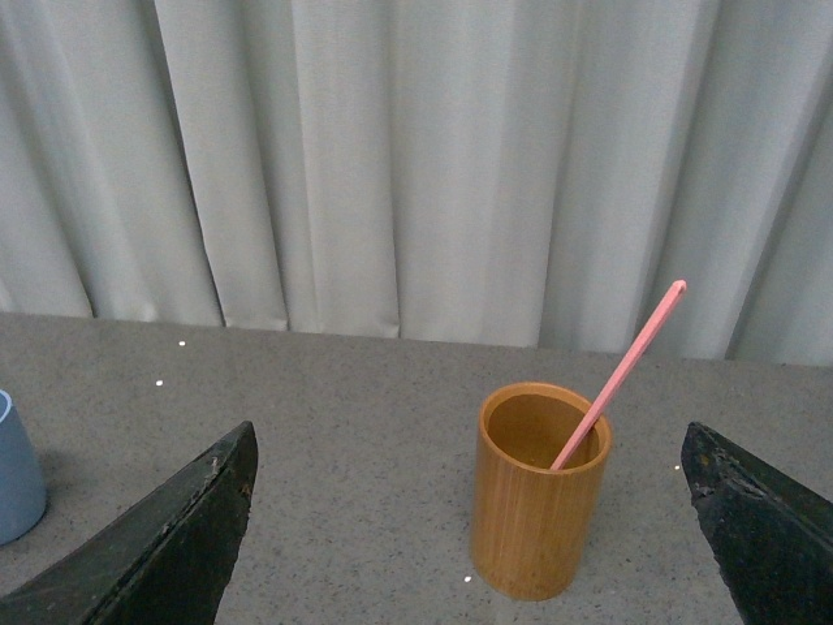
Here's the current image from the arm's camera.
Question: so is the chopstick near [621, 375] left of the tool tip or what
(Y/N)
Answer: N

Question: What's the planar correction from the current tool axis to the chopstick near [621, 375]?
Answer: Right by 11.5 cm and down by 11.7 cm.

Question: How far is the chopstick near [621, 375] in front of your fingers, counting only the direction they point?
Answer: Approx. 17.9 cm.

